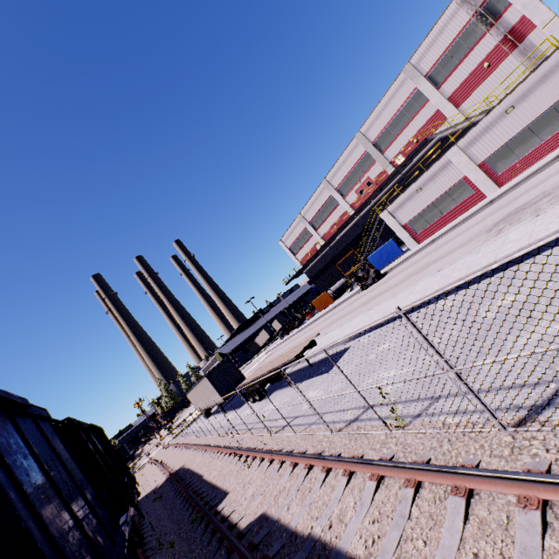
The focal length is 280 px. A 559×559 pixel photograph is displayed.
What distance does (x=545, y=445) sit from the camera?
10.6 feet

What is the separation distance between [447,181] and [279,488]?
2662 cm

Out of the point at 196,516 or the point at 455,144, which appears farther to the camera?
the point at 455,144

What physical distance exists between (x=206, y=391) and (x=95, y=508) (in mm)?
22044

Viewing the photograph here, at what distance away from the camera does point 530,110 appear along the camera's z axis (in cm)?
1914

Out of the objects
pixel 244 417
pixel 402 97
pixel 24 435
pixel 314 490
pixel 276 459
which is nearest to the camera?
pixel 24 435

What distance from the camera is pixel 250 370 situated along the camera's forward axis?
157ft

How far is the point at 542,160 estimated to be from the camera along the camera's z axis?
62.1 feet

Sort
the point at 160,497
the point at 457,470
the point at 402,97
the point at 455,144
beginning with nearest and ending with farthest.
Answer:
the point at 457,470
the point at 160,497
the point at 455,144
the point at 402,97

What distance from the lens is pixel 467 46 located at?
2545 centimetres

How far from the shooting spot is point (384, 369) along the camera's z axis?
30.2 feet

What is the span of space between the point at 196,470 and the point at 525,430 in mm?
14624

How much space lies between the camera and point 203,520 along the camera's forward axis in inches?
318

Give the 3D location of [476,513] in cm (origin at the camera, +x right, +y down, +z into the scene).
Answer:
(219, 260, 311)

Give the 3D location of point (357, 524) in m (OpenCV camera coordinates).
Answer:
(1.15, 3.60, 4.10)

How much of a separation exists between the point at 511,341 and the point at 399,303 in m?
7.58

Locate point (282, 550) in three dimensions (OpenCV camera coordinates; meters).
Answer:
(0.05, 4.61, 4.75)

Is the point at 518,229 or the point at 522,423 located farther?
the point at 518,229

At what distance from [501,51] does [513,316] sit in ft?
99.3

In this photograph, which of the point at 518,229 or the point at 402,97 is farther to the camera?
the point at 402,97

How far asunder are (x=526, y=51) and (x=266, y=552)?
118ft

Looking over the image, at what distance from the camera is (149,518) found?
12.3 metres

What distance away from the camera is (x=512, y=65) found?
2409 centimetres
